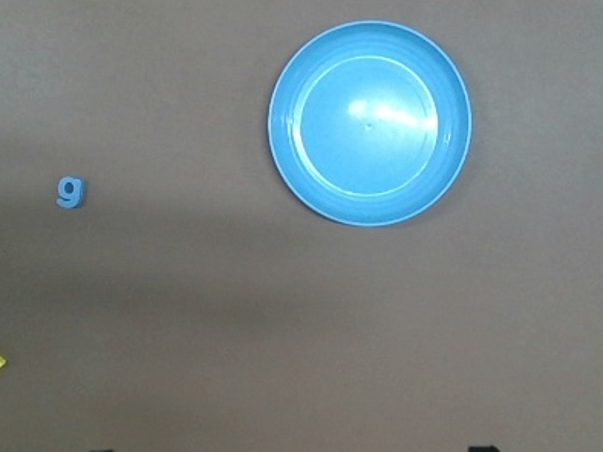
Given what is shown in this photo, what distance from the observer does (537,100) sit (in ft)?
1.904

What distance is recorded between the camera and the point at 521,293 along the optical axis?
23.76 inches

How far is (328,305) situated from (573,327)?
0.847ft

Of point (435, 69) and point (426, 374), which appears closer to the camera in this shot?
point (435, 69)

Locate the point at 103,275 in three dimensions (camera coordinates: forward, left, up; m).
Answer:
(0.641, 0.210, -0.053)

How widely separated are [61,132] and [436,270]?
0.414 meters

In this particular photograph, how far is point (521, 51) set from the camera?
577mm

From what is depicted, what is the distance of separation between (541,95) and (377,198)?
19.2cm

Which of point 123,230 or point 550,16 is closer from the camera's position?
point 550,16

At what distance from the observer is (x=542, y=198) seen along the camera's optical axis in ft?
1.937

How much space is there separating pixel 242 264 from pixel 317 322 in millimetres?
100

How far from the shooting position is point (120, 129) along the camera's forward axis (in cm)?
62.1

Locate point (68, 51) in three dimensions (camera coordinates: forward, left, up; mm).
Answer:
(617, 236, 177)

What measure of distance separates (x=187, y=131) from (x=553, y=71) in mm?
372

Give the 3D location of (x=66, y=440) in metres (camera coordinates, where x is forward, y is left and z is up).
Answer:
(0.666, 0.261, -0.239)

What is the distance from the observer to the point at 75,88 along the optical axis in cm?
62.1

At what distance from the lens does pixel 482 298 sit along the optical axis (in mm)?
608

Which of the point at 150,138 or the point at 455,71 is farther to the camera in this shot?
the point at 150,138

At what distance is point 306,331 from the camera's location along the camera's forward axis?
24.73 inches

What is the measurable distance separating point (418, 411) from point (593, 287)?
0.225 m

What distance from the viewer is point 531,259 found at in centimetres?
59.9
